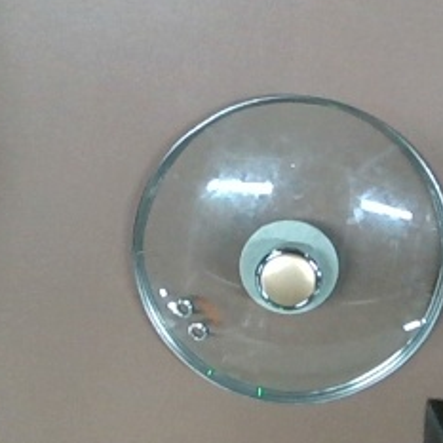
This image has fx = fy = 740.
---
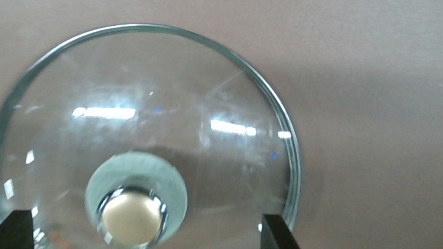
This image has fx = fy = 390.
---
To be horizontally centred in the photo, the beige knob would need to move right.
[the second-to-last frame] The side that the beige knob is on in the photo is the right.
